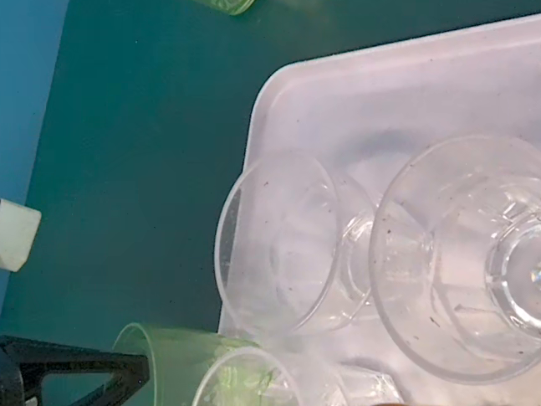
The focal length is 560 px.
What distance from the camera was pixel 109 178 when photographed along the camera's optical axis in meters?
0.579

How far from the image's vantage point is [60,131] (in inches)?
27.22

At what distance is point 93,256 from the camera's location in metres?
0.573

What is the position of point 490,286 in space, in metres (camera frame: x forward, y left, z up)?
(0.271, -0.110, -0.038)

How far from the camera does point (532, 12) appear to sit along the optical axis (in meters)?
0.289

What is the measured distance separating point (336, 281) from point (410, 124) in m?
0.100

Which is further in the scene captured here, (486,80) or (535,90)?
(486,80)

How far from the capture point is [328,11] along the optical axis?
0.400m

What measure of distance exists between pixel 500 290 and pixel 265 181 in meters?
0.190

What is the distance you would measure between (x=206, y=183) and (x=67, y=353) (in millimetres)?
180

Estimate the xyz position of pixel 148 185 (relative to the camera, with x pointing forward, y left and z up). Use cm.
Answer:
(52.5, 10.8, 1.6)

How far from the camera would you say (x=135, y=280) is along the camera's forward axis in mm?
511

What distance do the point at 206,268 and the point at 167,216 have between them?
2.91 inches

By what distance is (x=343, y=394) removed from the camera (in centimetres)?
32.6

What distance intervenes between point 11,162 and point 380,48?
0.536m

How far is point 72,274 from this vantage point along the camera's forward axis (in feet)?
1.958

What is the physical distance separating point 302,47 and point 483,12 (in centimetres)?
14.2

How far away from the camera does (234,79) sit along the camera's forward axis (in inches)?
18.28

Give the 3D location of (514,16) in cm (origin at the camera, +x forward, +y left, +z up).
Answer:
(29.6, -13.4, 9.5)
